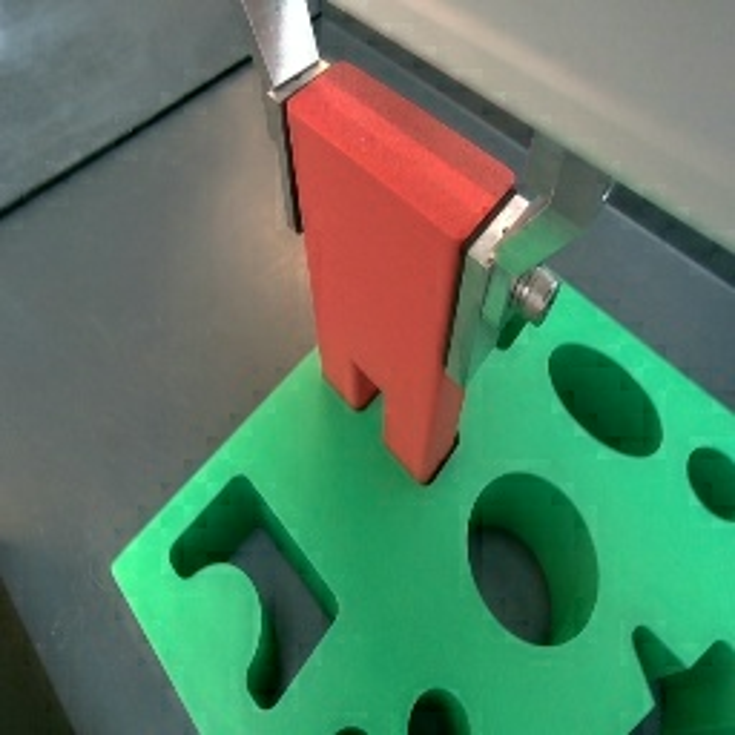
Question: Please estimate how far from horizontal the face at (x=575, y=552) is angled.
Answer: 89°

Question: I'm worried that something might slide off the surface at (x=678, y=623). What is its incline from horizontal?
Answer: 1°

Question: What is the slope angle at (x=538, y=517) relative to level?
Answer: 89°

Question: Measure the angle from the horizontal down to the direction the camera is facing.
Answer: 56°

